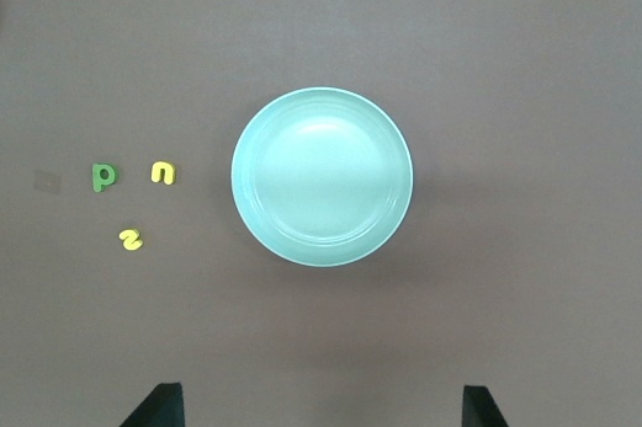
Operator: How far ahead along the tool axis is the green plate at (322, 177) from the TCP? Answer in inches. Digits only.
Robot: 15.3
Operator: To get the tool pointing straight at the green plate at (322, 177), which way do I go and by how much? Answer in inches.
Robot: left: 1.1, up: 2.7
